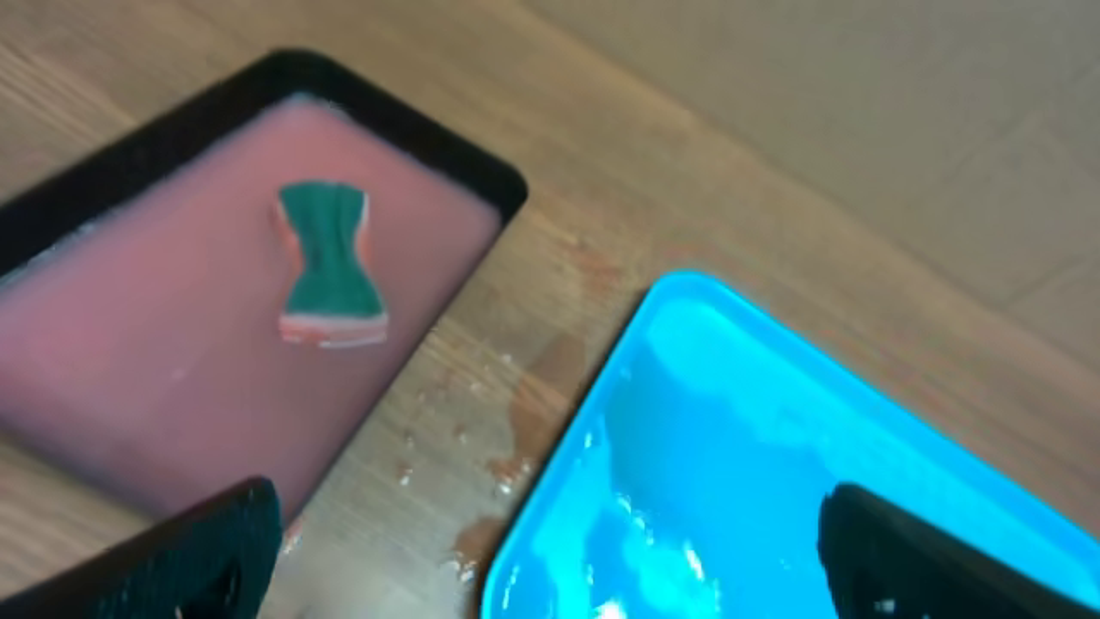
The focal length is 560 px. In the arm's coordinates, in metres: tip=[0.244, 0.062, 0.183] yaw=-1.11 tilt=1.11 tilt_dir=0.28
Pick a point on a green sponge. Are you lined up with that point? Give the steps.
Green sponge: at (327, 258)
Going straight down, the gripper lands: below the picture
Error right in the picture: about -0.066 m
Error up in the picture: about 0.166 m
Picture right, in the arm's axes = (cos(yaw), sin(yaw)) = (cos(-1.11), sin(-1.11)) = (0.445, -0.896)
Picture up, in the arm's axes = (-sin(yaw), cos(yaw)) = (0.896, 0.445)
Move = error right * picture right + error up * picture up = -0.066 * (0.445, -0.896) + 0.166 * (0.896, 0.445) = (0.119, 0.133) m
New position = tip + move = (0.244, 0.062) + (0.119, 0.133) = (0.363, 0.195) m
Length of the move = sqrt(0.119^2 + 0.133^2) = 0.178 m
Lined up (within 0.02 m)? 0.178 >= 0.02, so no
